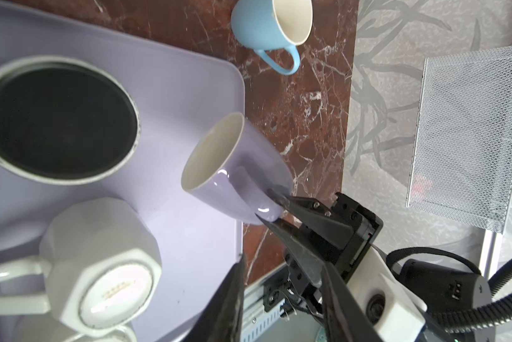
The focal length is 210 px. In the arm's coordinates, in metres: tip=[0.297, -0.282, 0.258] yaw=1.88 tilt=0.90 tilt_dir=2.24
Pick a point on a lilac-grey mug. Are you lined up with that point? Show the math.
Lilac-grey mug: pixel (236, 165)
Going straight down, the gripper lands at: (126, 173)
Gap right in the image ≈ 0.040 m
Gap up in the image ≈ 0.026 m
Image right, in the arm's axes = (cos(yaw), sin(yaw)) = (cos(1.88), sin(1.88)) = (-0.304, 0.953)
Image up, in the arm's axes = (-sin(yaw), cos(yaw)) = (-0.953, -0.304)
Move = gap right × image right + gap up × image up = 0.040 × (-0.304, 0.953) + 0.026 × (-0.953, -0.304) = (-0.037, 0.030) m
Goal = tip + move = (0.297, -0.282) + (-0.037, 0.030) = (0.260, -0.252) m
Length of the move = √((-0.037)² + 0.030²) = 0.048 m
Lined up (within 0.02 m)? 0.048 ≥ 0.02, so no
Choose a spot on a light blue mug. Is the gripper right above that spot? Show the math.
Light blue mug: pixel (272, 15)
Going straight down, the gripper lands at: (126, 173)
Gap right in the image ≈ 0.144 m
Gap up in the image ≈ 0.174 m
Image right, in the arm's axes = (cos(yaw), sin(yaw)) = (cos(1.88), sin(1.88)) = (-0.304, 0.953)
Image up, in the arm's axes = (-sin(yaw), cos(yaw)) = (-0.953, -0.304)
Move = gap right × image right + gap up × image up = 0.144 × (-0.304, 0.953) + 0.174 × (-0.953, -0.304) = (-0.210, 0.084) m
Goal = tip + move = (0.297, -0.282) + (-0.210, 0.084) = (0.087, -0.198) m
Length of the move = √((-0.210)² + 0.084²) = 0.226 m
Lined up (within 0.02 m)? 0.226 ≥ 0.02, so no
